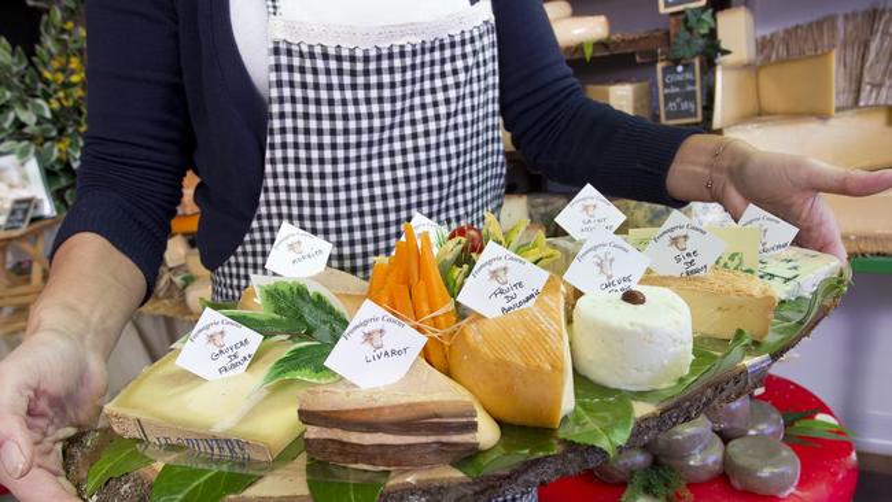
larger camera distance the triangular cheese seen at (519, 361) or the blue cheese wedge seen at (797, 270) ... blue cheese wedge
larger camera distance the gold bracelet or the green leaf seen at (701, 368) ... gold bracelet
larger camera distance the spot at pixel (214, 346) or the spot at pixel (341, 184) ... spot at pixel (341, 184)
larger camera distance the spot at pixel (89, 261) or the spot at pixel (590, 115) ... spot at pixel (590, 115)
